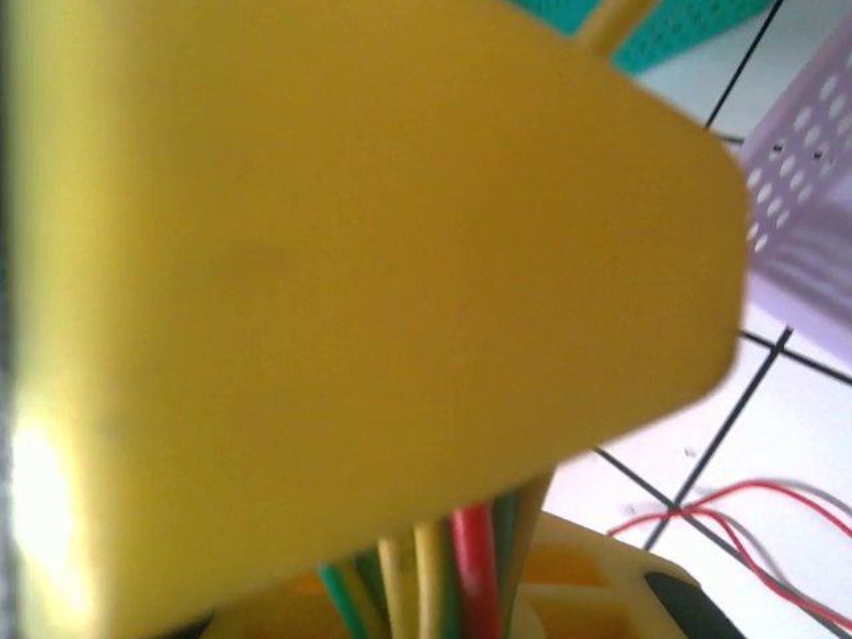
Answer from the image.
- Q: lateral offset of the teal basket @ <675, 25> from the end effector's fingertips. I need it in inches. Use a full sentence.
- The off-center distance of the teal basket @ <675, 25> from the gripper centerline is 5.8 inches right.
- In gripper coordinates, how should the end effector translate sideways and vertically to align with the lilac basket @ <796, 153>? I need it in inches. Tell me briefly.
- You'd move 6.5 inches right and 1.4 inches up.
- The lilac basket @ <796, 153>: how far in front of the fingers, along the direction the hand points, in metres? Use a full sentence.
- For the fingertips to be even with the lilac basket @ <796, 153>, the arm must advance 0.177 metres.
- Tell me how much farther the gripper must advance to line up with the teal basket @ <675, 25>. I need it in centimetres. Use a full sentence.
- Looking down the gripper's axis, the fingertips are behind the teal basket @ <675, 25> by 29.6 centimetres.
